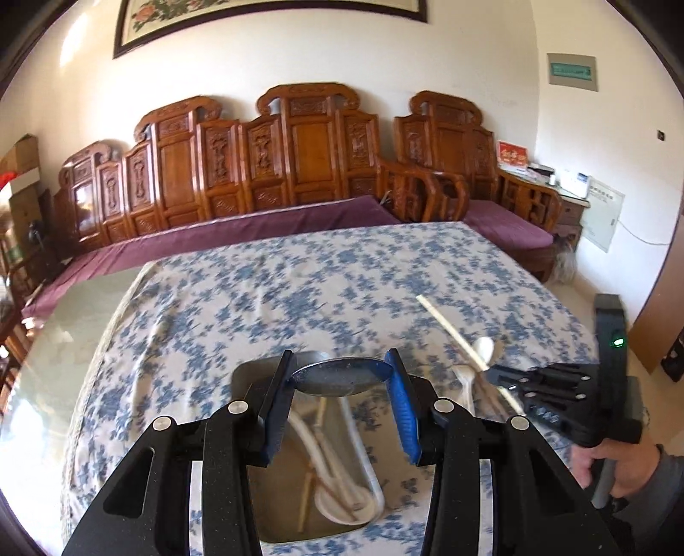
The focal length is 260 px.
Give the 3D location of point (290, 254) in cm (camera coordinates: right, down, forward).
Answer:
(-12.0, -8.6, 61.2)

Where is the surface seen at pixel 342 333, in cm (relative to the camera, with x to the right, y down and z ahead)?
(0.2, 6.6, 40.4)

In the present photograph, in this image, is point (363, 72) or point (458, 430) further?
point (363, 72)

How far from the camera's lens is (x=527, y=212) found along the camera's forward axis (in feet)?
3.803

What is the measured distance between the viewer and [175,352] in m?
0.362

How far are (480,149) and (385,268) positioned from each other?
1.357m

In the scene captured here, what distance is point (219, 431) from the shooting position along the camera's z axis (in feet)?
0.202

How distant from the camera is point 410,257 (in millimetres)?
593

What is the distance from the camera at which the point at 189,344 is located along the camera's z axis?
375mm

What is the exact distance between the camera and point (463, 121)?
3.980 ft

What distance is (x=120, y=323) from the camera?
407 millimetres

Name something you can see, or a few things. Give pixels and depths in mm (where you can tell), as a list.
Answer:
- metal spoon (342, 378)
- tin (243, 377): 288 mm

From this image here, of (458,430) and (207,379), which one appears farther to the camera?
(207,379)

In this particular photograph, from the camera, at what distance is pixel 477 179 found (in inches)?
53.84

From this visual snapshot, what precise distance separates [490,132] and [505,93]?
0.396 m

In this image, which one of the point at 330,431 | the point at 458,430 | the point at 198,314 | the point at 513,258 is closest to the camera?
the point at 458,430

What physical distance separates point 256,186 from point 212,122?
1.437ft

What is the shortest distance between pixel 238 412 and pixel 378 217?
1.092m
